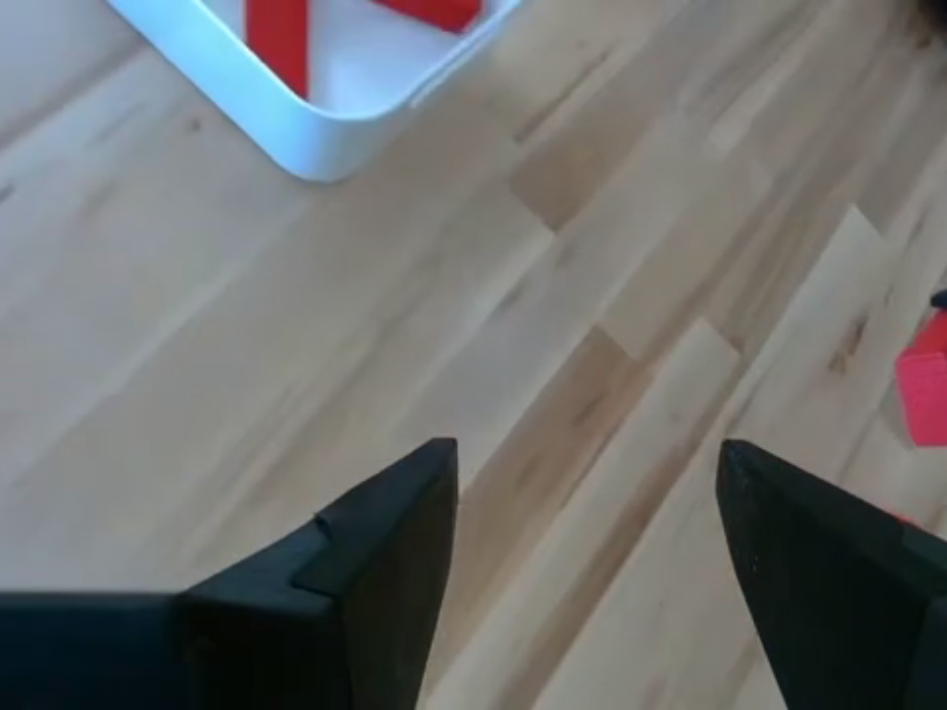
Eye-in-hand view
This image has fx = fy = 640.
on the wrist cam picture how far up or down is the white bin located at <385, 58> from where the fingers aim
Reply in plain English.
The end-effector-frame vertical offset from the gripper line to the white bin located at <385, 58> comes out to 8.7 centimetres up.
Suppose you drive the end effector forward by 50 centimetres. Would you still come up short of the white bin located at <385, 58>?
no
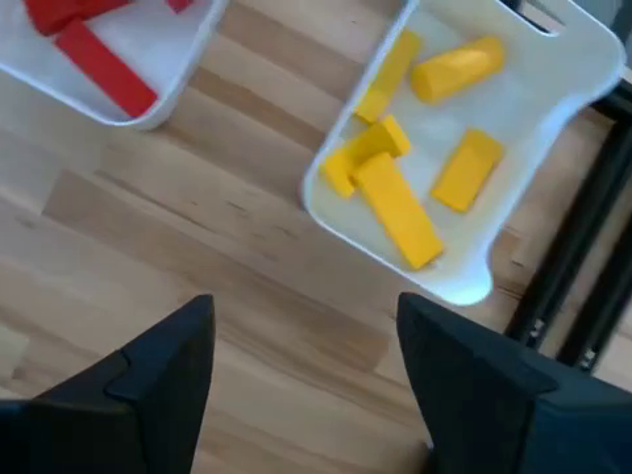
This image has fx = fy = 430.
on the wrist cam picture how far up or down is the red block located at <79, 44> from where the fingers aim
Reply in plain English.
The end-effector-frame vertical offset from the gripper line to the red block located at <79, 44> comes out to 7.8 centimetres up.
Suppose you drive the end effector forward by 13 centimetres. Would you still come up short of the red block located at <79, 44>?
yes
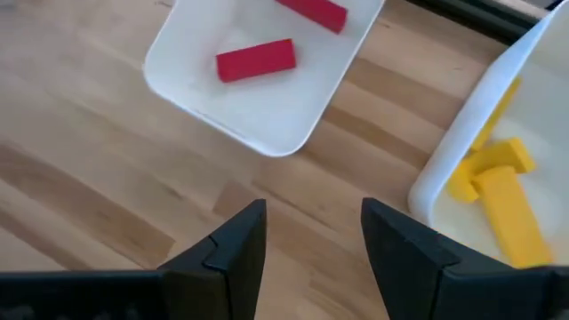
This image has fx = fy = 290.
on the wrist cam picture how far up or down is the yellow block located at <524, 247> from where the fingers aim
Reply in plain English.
The end-effector-frame vertical offset from the gripper line to the yellow block located at <524, 247> comes out to 10.0 centimetres down.
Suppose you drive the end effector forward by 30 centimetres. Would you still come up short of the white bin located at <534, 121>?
no
